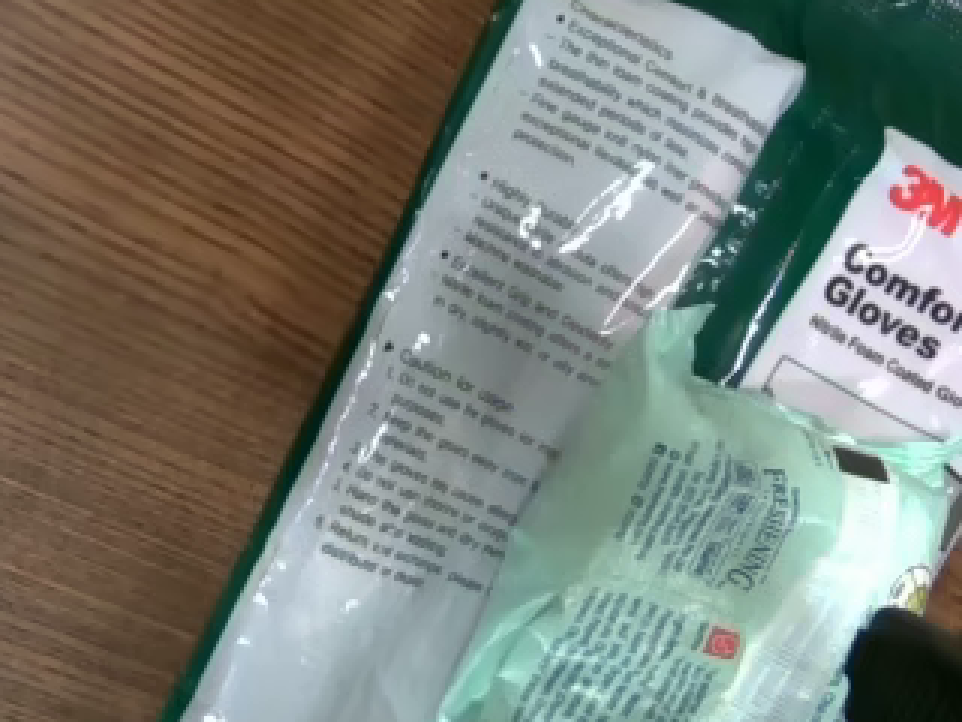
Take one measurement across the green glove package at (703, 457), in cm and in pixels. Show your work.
Physical size ≈ 10.8 cm
Endpoints: (368, 297), (933, 567)
Size in the image = sqrt((933 - 368)^2 + (567 - 297)^2) = 626 px
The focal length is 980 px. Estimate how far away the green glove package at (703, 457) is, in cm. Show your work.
Distance from the camera = focal length * physical size / size in the image = 980 * 10.8 / 626 = 16.9 cm
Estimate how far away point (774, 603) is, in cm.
15.3
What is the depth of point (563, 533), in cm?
16.4
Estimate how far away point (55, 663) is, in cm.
18.0
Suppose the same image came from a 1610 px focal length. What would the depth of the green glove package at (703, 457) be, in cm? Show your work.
Distance from the camera = focal length * physical size / size in the image = 1610 * 10.8 / 626 = 27.8 cm
